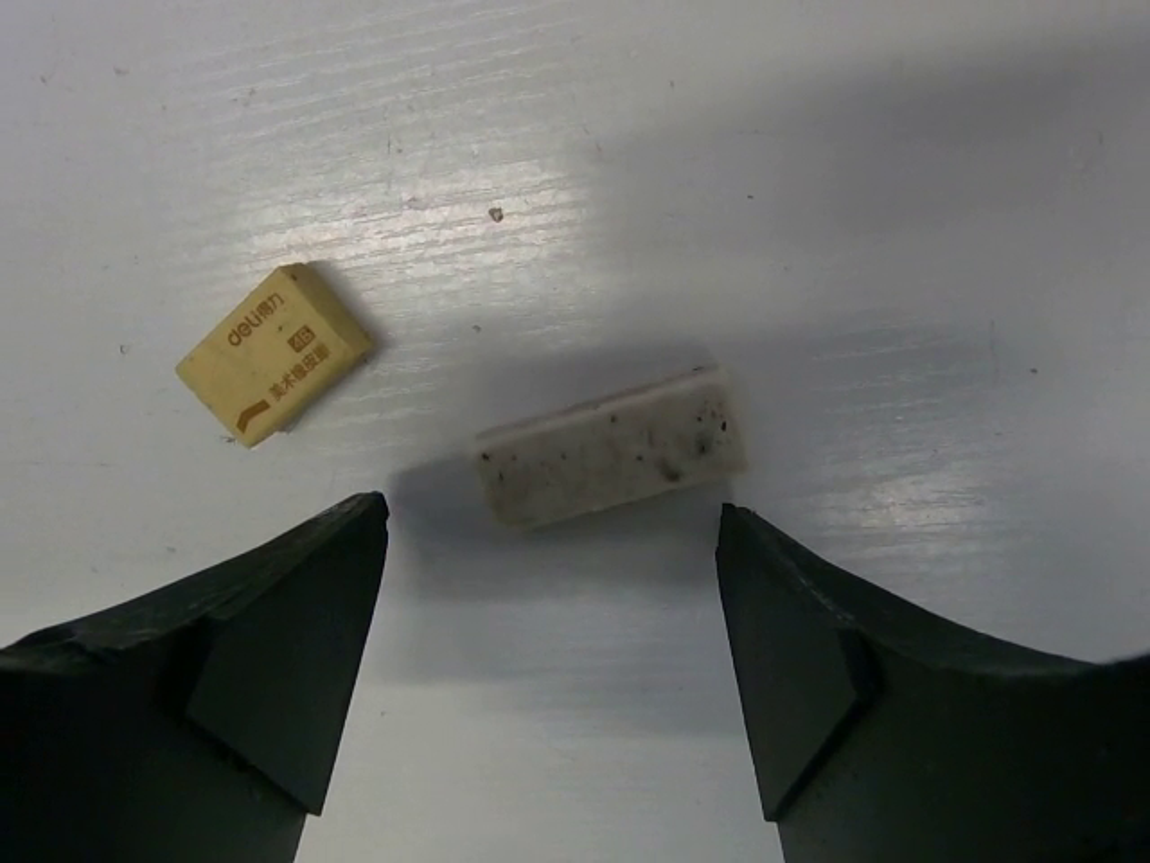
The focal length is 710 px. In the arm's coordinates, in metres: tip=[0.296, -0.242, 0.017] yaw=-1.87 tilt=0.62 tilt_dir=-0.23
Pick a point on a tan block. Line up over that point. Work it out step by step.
Tan block: at (290, 340)
Where the gripper would land: (546, 516)
Error right in the image ≈ -0.048 m
Error up in the image ≈ 0.038 m
Image right, in the arm's axes = (cos(yaw), sin(yaw)) = (cos(-1.87), sin(-1.87)) = (-0.295, -0.956)
Image up, in the arm's axes = (-sin(yaw), cos(yaw)) = (0.956, -0.295)
Move = error right × image right + error up × image up = -0.048 × (-0.295, -0.956) + 0.038 × (0.956, -0.295) = (0.050, 0.035) m
Goal = tip + move = (0.296, -0.242) + (0.050, 0.035) = (0.346, -0.207) m
Distance to move = √(0.050² + 0.035²) = 0.061 m
Lined up before moving (within 0.02 m)? 0.061 ≥ 0.02, so no
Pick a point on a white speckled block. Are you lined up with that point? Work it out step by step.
White speckled block: at (644, 441)
Where the gripper would land: (546, 516)
Error right in the image ≈ 0.021 m
Error up in the image ≈ 0.018 m
Image right, in the arm's axes = (cos(yaw), sin(yaw)) = (cos(-1.87), sin(-1.87)) = (-0.295, -0.956)
Image up, in the arm's axes = (-sin(yaw), cos(yaw)) = (0.956, -0.295)
Move = error right × image right + error up × image up = 0.021 × (-0.295, -0.956) + 0.018 × (0.956, -0.295) = (0.011, -0.025) m
Goal = tip + move = (0.296, -0.242) + (0.011, -0.025) = (0.307, -0.267) m
Distance to move = √(0.011² + (-0.025)²) = 0.027 m
Lined up (within 0.02 m)? 0.027 ≥ 0.02, so no
